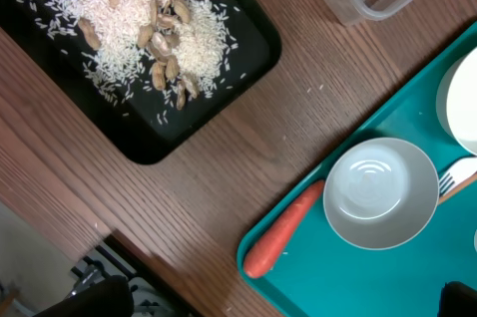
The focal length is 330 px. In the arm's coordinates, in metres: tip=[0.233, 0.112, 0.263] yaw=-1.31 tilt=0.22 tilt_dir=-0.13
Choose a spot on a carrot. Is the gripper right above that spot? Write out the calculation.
Carrot: pixel (261, 257)
Going straight down, the gripper lands at: (264, 148)
Offset right in the image ≈ -0.005 m
Offset up in the image ≈ -0.118 m
Image right, in the arm's axes = (cos(yaw), sin(yaw)) = (cos(-1.31), sin(-1.31)) = (0.258, -0.966)
Image up, in the arm's axes = (-sin(yaw), cos(yaw)) = (0.966, 0.258)
Move = offset right × image right + offset up × image up = -0.005 × (0.258, -0.966) + (-0.118) × (0.966, 0.258) = (-0.115, -0.026) m
Goal = tip + move = (0.233, 0.112) + (-0.115, -0.026) = (0.118, 0.086) m
Length of the move = √((-0.115)² + (-0.026)²) = 0.118 m
Lined up (within 0.02 m)? 0.118 ≥ 0.02, so no
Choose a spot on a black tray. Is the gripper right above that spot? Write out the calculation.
Black tray: pixel (144, 139)
Going straight down, the gripper lands at: (264, 148)
Offset right in the image ≈ -0.128 m
Offset up in the image ≈ 0.011 m
Image right, in the arm's axes = (cos(yaw), sin(yaw)) = (cos(-1.31), sin(-1.31)) = (0.258, -0.966)
Image up, in the arm's axes = (-sin(yaw), cos(yaw)) = (0.966, 0.258)
Move = offset right × image right + offset up × image up = -0.128 × (0.258, -0.966) + 0.011 × (0.966, 0.258) = (-0.022, 0.126) m
Goal = tip + move = (0.233, 0.112) + (-0.022, 0.126) = (0.211, 0.238) m
Length of the move = √((-0.022)² + 0.126²) = 0.128 m
Lined up (within 0.02 m)? 0.128 ≥ 0.02, so no
